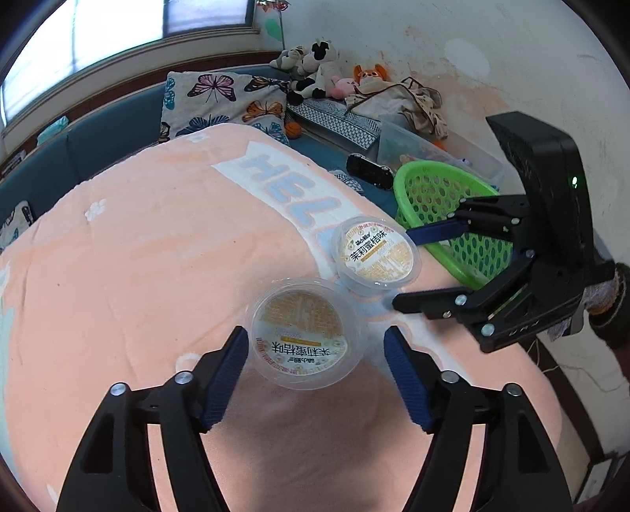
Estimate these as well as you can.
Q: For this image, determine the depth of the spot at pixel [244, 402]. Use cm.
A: 12.9
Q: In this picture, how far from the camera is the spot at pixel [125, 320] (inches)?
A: 5.8
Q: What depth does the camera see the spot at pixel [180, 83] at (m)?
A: 0.663
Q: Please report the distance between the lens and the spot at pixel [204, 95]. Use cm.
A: 73.3
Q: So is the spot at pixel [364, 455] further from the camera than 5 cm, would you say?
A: Yes.
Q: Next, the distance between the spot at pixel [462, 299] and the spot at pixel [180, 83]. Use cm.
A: 114.0
